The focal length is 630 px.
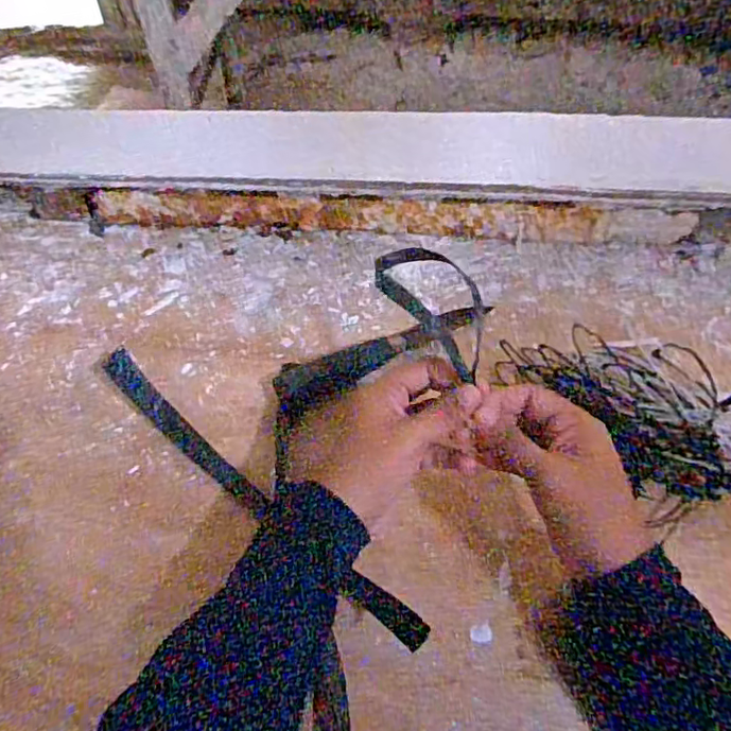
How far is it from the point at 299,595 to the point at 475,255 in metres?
0.346

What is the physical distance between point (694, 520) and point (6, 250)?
62.5 cm

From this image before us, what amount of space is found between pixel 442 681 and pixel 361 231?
0.381 m

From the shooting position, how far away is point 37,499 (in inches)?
17.36

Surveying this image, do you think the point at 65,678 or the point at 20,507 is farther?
the point at 20,507

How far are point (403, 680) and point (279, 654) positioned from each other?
2.99 inches

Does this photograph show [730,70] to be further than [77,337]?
Yes

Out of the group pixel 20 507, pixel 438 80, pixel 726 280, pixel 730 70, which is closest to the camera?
pixel 20 507

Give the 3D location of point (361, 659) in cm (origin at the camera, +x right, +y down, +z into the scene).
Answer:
(-0.4, 17.6, 39.0)

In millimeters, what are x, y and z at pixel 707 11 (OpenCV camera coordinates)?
(704, -740, 1336)

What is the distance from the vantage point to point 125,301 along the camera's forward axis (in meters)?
0.551

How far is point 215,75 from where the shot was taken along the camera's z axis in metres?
1.619

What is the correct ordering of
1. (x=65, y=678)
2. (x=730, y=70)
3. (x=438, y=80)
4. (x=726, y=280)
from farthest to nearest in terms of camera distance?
(x=438, y=80) > (x=730, y=70) > (x=726, y=280) > (x=65, y=678)

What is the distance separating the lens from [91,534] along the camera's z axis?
1.413 ft

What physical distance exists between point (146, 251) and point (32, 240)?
0.393 ft

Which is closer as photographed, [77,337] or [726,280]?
[77,337]

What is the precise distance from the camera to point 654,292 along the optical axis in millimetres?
574

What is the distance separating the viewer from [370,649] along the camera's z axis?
1.292ft

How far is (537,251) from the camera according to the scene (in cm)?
59.7

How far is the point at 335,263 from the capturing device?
22.91 inches

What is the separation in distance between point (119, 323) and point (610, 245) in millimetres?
453

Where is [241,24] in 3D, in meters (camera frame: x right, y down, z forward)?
(-0.307, -0.836, 1.476)

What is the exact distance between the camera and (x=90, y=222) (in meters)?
0.598
